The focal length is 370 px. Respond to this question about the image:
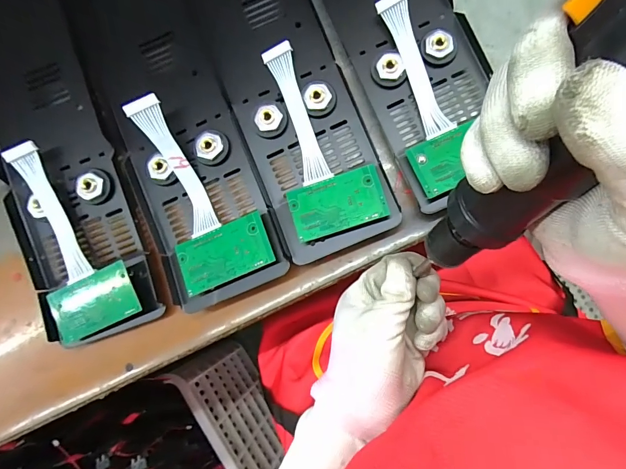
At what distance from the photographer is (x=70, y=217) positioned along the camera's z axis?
33.6 centimetres

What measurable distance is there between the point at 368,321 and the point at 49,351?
275 mm

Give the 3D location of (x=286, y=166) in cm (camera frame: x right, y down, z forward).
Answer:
(-2.0, -5.7, 31.2)

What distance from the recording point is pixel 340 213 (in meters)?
0.28

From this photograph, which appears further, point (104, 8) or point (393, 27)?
point (104, 8)

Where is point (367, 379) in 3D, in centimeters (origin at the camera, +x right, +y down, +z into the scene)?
(3.6, 9.5, 23.8)

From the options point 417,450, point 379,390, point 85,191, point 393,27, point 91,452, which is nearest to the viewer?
point 417,450

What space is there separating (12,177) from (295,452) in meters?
0.32

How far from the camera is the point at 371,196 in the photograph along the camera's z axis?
283mm

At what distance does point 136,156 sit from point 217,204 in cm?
8.3

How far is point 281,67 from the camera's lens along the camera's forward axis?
30.8cm

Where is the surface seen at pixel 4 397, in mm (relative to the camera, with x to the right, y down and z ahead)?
(-257, 138, 342)

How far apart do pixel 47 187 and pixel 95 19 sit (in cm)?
15.1

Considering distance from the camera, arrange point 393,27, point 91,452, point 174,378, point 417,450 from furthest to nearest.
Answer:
point 174,378 > point 91,452 > point 393,27 > point 417,450

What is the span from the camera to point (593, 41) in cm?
10.1

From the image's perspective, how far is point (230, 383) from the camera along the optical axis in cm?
95.4

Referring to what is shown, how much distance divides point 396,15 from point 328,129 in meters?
0.10

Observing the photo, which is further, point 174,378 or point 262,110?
point 174,378

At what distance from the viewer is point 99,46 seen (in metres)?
0.34

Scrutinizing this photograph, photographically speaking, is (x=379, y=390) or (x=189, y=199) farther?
(x=189, y=199)

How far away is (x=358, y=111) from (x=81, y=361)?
1.053ft

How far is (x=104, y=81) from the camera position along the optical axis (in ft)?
1.08

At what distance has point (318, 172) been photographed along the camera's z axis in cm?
30.0
